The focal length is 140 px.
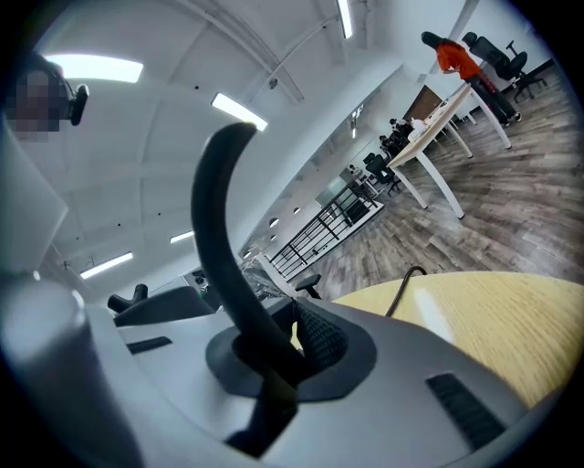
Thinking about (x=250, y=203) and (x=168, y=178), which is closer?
(x=168, y=178)

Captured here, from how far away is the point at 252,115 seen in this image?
6.037 feet

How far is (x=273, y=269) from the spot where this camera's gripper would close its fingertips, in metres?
0.966

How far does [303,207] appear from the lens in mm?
5316

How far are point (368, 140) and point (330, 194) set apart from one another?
2.739m

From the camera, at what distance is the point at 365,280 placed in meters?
1.417

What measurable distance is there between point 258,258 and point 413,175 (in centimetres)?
393.8

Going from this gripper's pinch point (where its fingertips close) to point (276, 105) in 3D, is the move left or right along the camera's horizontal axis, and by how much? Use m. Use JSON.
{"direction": "left", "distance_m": 0.369}

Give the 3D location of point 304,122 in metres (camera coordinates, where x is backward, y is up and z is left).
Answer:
(-2.959, 2.743, -0.314)

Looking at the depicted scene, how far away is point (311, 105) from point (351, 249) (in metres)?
3.590

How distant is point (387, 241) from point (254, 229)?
394.6 cm

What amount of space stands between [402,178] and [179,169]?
415.1 cm

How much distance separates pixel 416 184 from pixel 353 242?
183.9cm

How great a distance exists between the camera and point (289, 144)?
10.744 feet

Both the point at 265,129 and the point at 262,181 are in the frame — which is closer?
the point at 265,129

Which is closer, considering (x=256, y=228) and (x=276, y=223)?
(x=256, y=228)

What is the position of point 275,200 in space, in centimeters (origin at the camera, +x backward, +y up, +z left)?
(-395.3, 89.0, 49.4)

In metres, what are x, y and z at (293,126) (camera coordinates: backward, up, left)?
(-3.072, 2.713, -0.037)

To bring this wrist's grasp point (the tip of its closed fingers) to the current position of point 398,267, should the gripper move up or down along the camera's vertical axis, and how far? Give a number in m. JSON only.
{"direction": "down", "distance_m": 0.302}

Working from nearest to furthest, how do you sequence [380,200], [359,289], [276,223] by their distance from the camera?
[359,289]
[380,200]
[276,223]

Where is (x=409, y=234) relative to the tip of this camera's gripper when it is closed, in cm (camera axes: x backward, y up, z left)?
(-124.4, 1.1, -140.9)

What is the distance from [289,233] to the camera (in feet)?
17.751

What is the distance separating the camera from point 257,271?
98.5 cm

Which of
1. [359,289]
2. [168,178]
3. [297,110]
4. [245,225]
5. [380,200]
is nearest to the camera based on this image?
[359,289]

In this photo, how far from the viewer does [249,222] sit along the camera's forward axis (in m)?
4.545

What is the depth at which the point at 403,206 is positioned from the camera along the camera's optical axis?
6.704 feet

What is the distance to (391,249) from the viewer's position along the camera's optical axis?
1.458m
